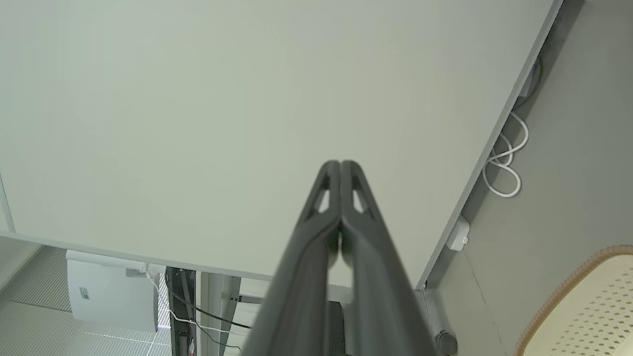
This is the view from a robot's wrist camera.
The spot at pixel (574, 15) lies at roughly 59 centimeters from the camera.
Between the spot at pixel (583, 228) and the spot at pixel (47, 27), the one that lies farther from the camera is the spot at pixel (47, 27).
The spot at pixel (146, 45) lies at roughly 65 centimeters from the camera.
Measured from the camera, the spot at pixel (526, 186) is 69 centimeters away.
